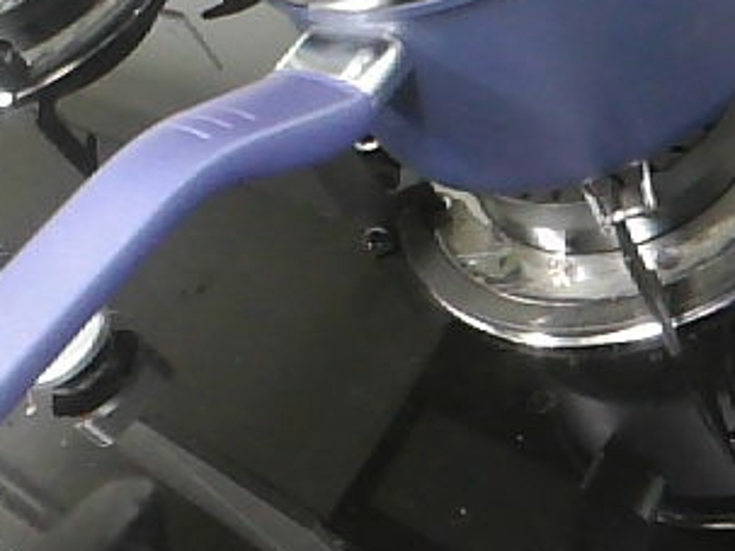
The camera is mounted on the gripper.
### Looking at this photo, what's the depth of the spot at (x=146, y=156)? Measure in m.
I'd estimate 0.284 m.

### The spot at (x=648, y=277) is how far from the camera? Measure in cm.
The spot at (x=648, y=277) sits about 35.6 cm away.

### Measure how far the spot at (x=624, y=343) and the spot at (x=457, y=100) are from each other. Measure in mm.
The distance is about 104 mm.

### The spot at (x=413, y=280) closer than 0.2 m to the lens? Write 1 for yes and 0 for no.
0

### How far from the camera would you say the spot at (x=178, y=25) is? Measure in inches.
That's 25.7 in.

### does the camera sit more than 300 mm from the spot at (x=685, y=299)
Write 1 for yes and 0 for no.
1

